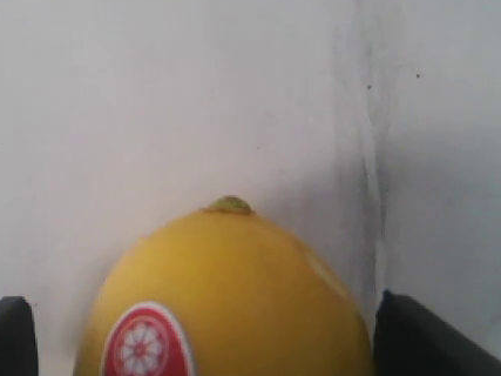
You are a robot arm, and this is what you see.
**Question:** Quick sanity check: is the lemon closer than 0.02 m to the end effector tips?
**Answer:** no

